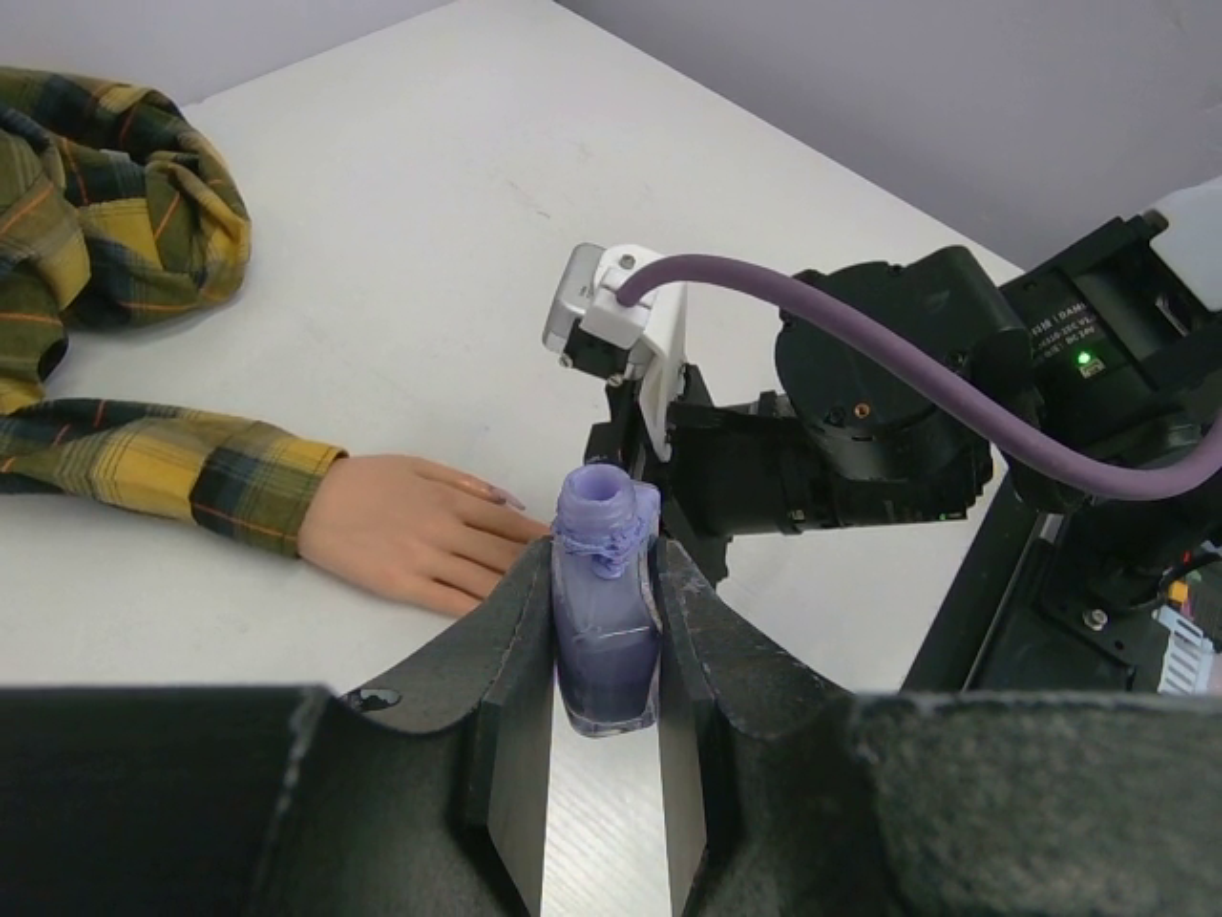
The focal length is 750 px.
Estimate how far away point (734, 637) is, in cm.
9.7
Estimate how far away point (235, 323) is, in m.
0.500
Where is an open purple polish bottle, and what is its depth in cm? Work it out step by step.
Location: (608, 612)
Opposite edges: (606, 465), (606, 736)
Span in pixels = 736 − 465 = 271 px
Physical span ≈ 4.7 cm
Depth = focal length × physical span ÷ span in pixels = 750 × 4.7 ÷ 271 = 13.0 cm
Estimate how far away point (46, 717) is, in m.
0.033
